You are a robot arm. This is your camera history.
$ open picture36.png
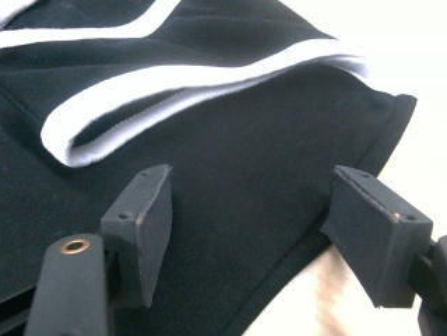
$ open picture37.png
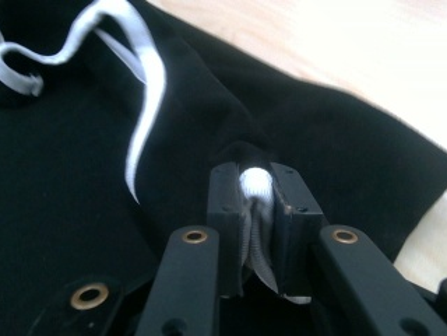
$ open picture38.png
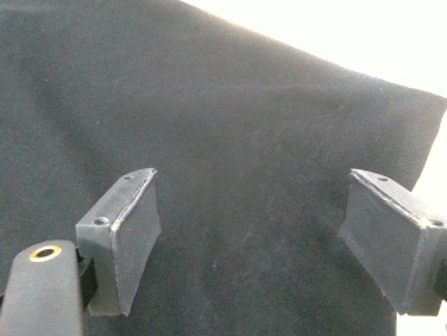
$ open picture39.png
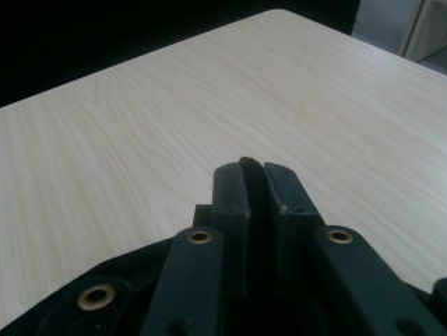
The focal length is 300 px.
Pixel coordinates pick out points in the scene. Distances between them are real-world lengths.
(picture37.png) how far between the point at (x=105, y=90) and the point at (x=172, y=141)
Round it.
0.07 meters.
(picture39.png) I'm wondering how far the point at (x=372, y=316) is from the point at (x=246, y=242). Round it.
0.04 meters.
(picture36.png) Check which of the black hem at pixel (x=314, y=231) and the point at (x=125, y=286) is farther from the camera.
The black hem at pixel (x=314, y=231).
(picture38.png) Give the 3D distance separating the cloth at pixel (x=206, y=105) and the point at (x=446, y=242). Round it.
0.12 meters.
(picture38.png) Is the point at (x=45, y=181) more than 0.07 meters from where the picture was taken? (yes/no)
Yes.
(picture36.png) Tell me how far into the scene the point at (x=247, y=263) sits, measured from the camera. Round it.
0.10 meters.
